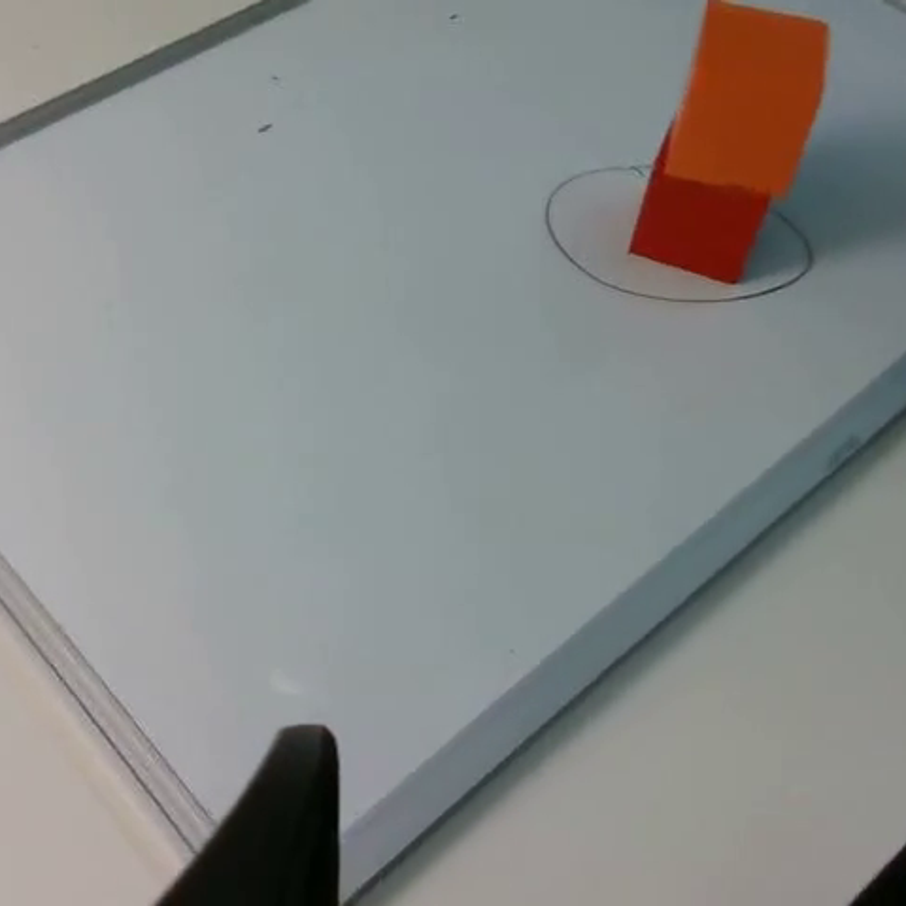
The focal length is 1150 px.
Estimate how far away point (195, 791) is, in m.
0.379
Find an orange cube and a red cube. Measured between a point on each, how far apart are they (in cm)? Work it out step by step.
Orange cube: pixel (748, 93), depth ≈ 44.8 cm
Red cube: pixel (695, 223), depth ≈ 49.7 cm
Gap in the image plane ≈ 4.0 cm
Depth gap = 49.7 - 44.8 = 4.9 cm
Total distance = √(gap in the image plane² + depth gap²) = √(4.0² + 4.9²) = 6.3 cm
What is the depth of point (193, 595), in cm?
42.1
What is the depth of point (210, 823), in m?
0.373
